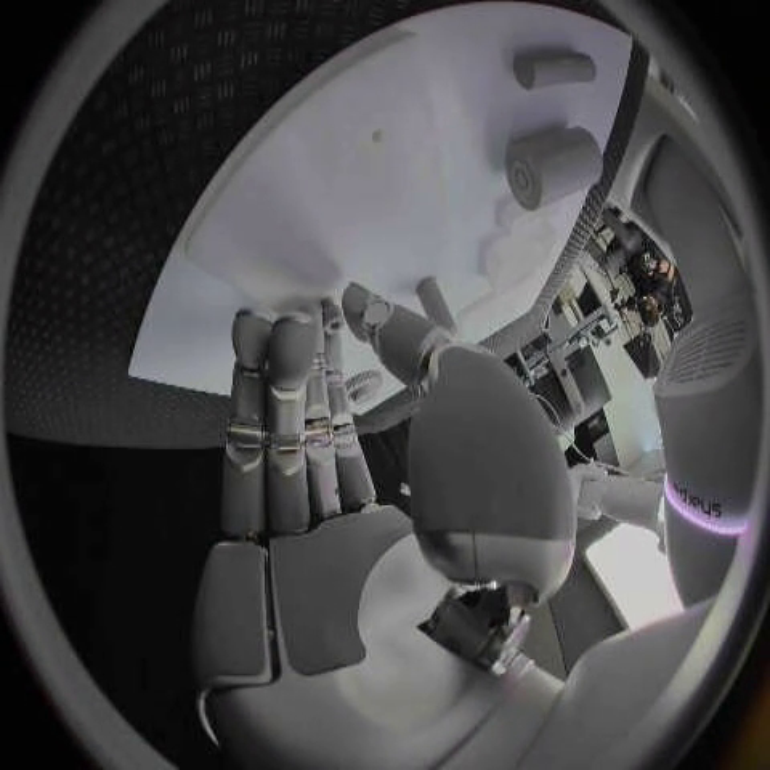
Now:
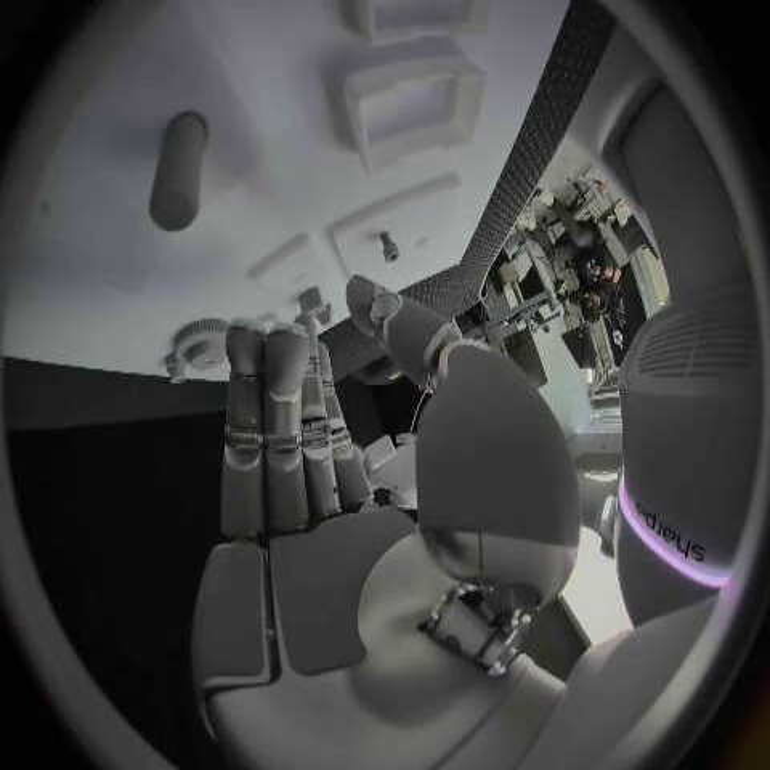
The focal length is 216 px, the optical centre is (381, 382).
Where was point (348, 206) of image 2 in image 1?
[473, 299]
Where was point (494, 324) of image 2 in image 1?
[556, 346]
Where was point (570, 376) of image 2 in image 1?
[636, 389]
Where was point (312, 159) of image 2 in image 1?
[464, 282]
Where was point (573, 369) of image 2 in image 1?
[638, 381]
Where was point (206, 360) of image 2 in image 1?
[362, 398]
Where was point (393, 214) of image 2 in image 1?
[497, 299]
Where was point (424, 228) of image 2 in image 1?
[511, 300]
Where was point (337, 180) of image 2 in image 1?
[472, 289]
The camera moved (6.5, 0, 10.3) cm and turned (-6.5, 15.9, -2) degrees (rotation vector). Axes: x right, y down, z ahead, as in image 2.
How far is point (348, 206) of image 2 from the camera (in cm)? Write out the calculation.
Same point in image 1: (473, 299)
Lens distortion: too large to triangulate
Estimated depth: about 13.0 cm
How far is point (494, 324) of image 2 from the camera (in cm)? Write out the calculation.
Same point in image 1: (556, 346)
Lens distortion: too large to triangulate
Estimated depth: about 106.9 cm
